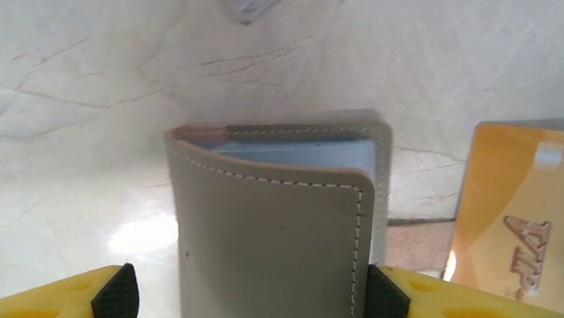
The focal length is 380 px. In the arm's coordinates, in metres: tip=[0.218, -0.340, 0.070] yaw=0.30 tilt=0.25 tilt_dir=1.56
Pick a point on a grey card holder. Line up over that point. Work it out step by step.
Grey card holder: pixel (272, 248)
Where the gripper would land: (247, 269)
Error right in the image ≈ 0.006 m
Error up in the image ≈ 0.006 m
Image right, in the arm's axes = (cos(yaw), sin(yaw)) = (cos(0.30), sin(0.30)) = (0.955, 0.296)
Image up, in the arm's axes = (-sin(yaw), cos(yaw)) = (-0.296, 0.955)
Move = error right × image right + error up × image up = 0.006 × (0.955, 0.296) + 0.006 × (-0.296, 0.955) = (0.004, 0.008) m
New position = tip + move = (0.218, -0.340) + (0.004, 0.008) = (0.222, -0.332) m
Length of the move = √(0.004² + 0.008²) = 0.009 m
Already lined up (within 0.02 m)? 0.009 < 0.02, so yes
